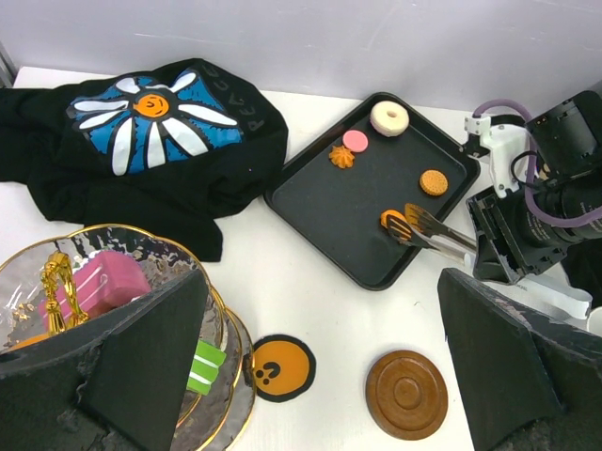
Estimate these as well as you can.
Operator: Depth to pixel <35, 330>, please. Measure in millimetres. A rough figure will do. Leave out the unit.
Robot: 275
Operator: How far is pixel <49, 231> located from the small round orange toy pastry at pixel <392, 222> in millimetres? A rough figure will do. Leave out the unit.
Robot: 470
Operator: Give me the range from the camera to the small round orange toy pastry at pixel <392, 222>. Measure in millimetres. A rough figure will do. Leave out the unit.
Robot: 610
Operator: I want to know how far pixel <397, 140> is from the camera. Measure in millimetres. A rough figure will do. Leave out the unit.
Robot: 722
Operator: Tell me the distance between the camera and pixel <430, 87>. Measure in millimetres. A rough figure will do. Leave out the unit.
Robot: 732
